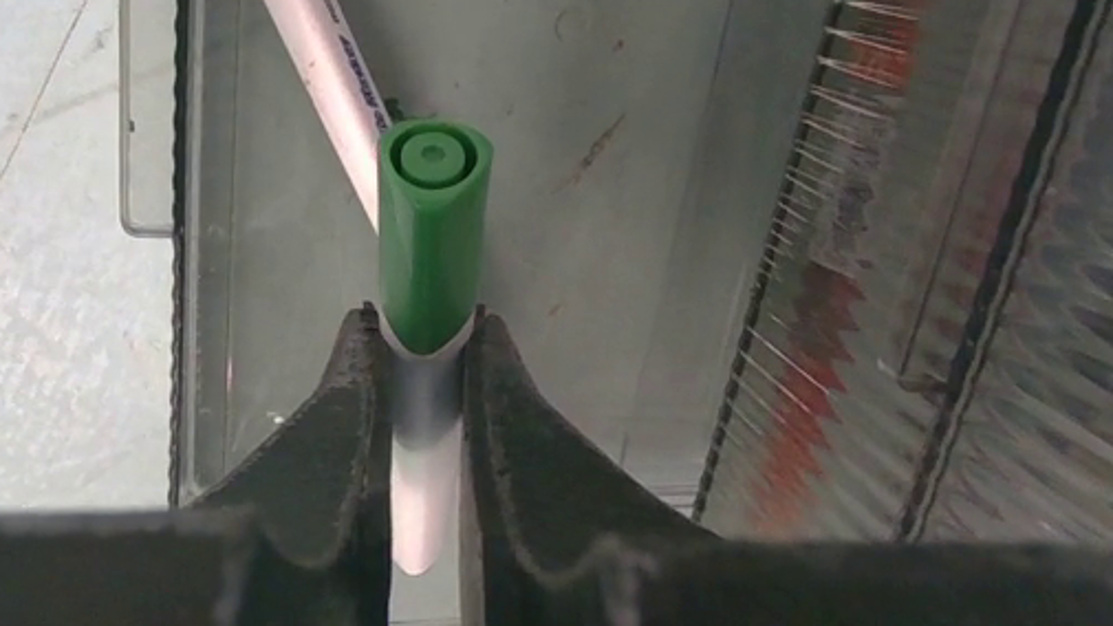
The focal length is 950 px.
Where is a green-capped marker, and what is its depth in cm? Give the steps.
Location: (430, 155)
Opposite edges: (379, 232), (480, 242)
Size in pixels = √((480 − 379)² + (242 − 232)²) = 101 px
True size ≈ 1.1 cm
Depth = focal length × true size / size in pixels = 950 × 1.1 / 101 = 10.3 cm
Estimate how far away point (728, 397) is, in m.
0.183
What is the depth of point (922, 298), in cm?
13.2
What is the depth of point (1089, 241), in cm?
10.9
